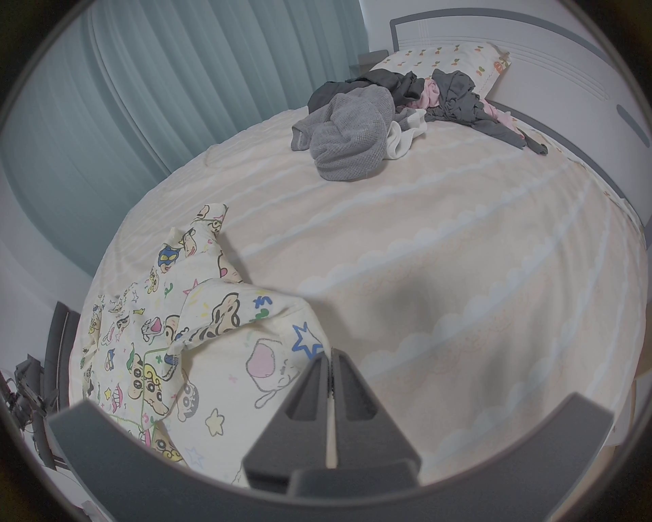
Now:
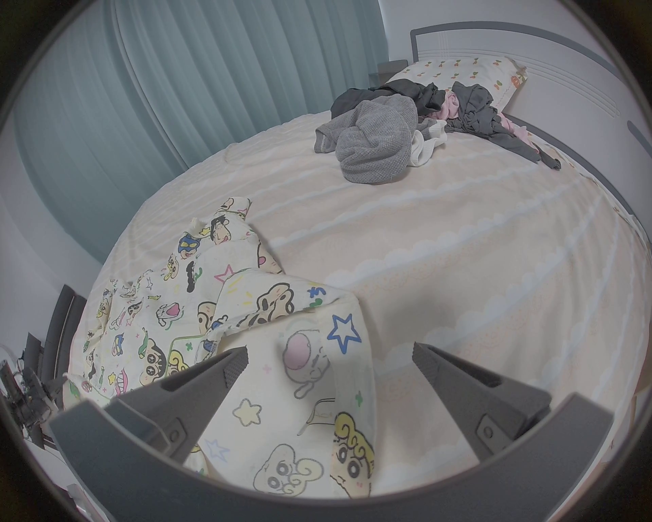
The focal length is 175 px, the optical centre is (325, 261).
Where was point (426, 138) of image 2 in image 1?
[404, 128]
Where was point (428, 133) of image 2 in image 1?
[406, 124]
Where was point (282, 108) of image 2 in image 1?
[262, 106]
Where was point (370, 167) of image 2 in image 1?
[344, 164]
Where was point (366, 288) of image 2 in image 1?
[339, 294]
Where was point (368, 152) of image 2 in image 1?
[340, 148]
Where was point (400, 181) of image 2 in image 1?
[377, 176]
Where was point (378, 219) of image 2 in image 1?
[352, 218]
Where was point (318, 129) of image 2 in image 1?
[294, 126]
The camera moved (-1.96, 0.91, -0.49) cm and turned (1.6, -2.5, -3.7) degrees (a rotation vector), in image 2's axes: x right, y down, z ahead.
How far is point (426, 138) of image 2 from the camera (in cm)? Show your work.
Same point in image 1: (404, 128)
Lens distortion: too large to triangulate
Estimated depth ≈ 26.2 cm
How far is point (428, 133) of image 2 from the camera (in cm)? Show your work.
Same point in image 1: (406, 124)
Lens distortion: too large to triangulate
Estimated depth ≈ 25.2 cm
